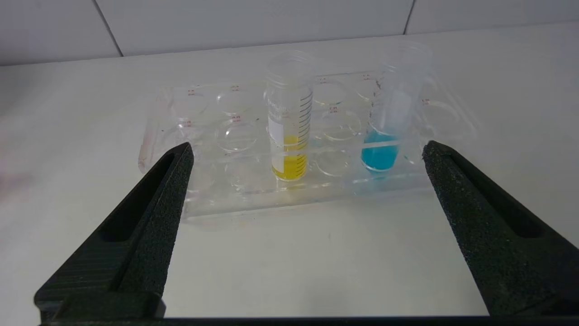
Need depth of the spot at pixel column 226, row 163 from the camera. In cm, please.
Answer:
28.0 cm.
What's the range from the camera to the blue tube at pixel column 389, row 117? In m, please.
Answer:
0.202 m.
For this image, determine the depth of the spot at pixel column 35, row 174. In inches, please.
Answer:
11.0 in.
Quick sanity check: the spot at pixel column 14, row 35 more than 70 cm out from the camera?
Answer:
No.
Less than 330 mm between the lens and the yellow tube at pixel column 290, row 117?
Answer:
Yes.
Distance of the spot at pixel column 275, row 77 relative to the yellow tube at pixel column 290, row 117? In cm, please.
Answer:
2.9 cm.
